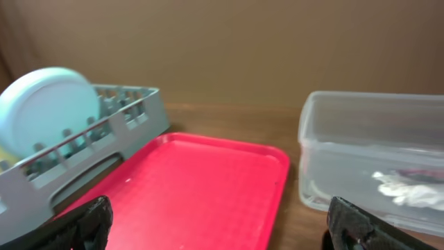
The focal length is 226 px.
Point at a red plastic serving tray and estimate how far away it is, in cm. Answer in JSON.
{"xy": [201, 181], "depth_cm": 38.7}
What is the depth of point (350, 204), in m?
0.083
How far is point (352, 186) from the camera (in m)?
0.321
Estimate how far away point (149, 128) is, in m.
0.532
